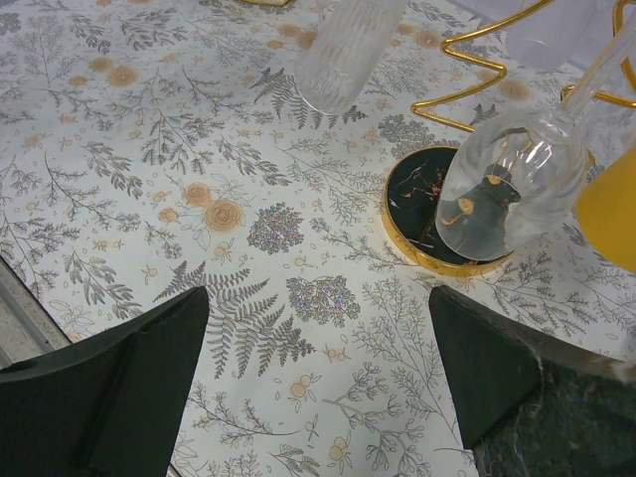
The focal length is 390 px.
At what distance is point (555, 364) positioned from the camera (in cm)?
7.2

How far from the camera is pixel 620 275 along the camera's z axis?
403 mm

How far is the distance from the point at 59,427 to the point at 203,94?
0.50 meters

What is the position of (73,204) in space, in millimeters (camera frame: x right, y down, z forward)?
(-264, -41, 410)

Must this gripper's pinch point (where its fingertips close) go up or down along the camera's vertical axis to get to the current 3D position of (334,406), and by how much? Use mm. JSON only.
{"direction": "down", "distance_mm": 121}

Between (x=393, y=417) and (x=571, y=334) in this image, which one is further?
(x=571, y=334)

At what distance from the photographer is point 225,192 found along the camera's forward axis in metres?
0.43

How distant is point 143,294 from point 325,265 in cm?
17.6

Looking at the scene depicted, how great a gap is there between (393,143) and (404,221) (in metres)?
0.12

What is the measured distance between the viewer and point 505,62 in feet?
1.83

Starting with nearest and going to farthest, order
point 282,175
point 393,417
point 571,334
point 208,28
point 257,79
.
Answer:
point 393,417 < point 571,334 < point 282,175 < point 257,79 < point 208,28

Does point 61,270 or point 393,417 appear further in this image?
point 61,270

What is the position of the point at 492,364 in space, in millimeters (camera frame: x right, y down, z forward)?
(42, 30, 96)

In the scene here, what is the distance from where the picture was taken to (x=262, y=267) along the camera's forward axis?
1.268ft

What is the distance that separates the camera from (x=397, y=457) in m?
0.31

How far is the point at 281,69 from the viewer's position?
1.726 ft

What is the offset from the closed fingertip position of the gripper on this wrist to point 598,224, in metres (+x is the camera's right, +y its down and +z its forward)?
(0.177, -0.031, 0.095)

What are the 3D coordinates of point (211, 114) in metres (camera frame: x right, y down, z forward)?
(-0.137, -0.159, 0.480)

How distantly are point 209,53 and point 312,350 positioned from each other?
430 millimetres

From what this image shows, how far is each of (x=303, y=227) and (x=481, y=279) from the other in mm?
190

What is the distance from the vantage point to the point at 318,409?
0.33 m

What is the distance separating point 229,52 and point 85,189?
270 mm

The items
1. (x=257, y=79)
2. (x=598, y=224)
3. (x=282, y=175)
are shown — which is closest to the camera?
(x=598, y=224)

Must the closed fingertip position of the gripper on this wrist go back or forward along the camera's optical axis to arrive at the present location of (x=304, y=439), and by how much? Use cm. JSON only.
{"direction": "forward", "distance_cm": 16.7}

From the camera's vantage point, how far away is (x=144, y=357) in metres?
0.10

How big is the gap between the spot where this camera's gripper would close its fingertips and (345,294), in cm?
23.2

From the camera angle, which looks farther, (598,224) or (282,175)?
(282,175)
